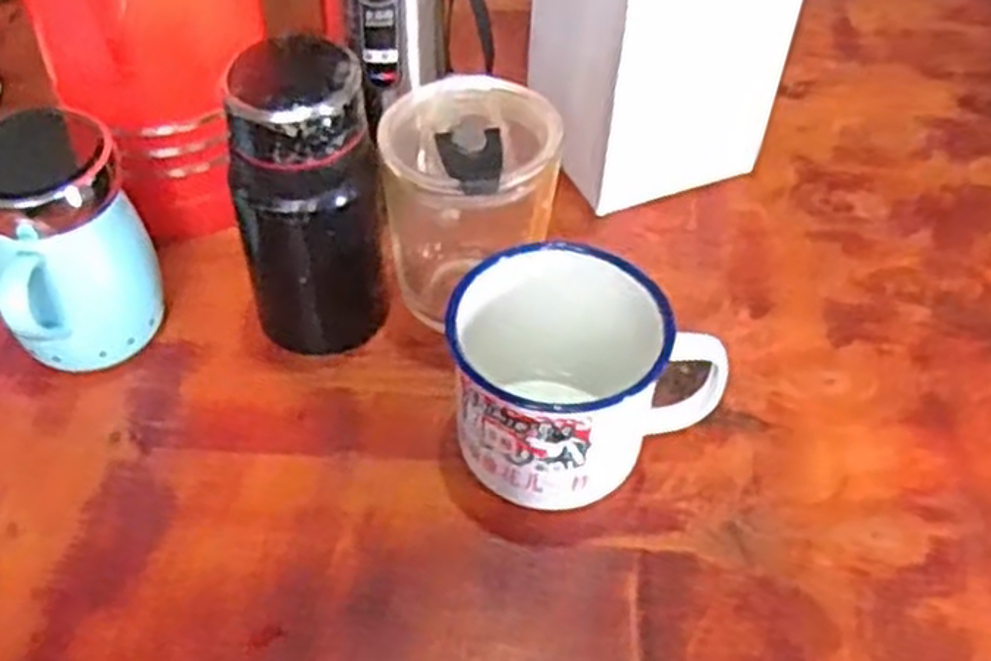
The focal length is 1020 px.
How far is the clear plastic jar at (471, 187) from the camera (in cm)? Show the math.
Endpoints: (443, 78), (441, 331)
Real size: about 13.0 cm
Size in the image = sqrt((443 - 441)^2 + (331 - 78)^2) = 253 px
Depth = focal length * real size / size in the image = 1020 * 13.0 / 253 = 52.4 cm
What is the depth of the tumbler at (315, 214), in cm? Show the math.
Endpoints: (289, 34), (322, 356)
Real size: about 16.2 cm
Size in the image = sqrt((322 - 289)^2 + (356 - 34)^2) = 324 px
Depth = focal length * real size / size in the image = 1020 * 16.2 / 324 = 51.0 cm
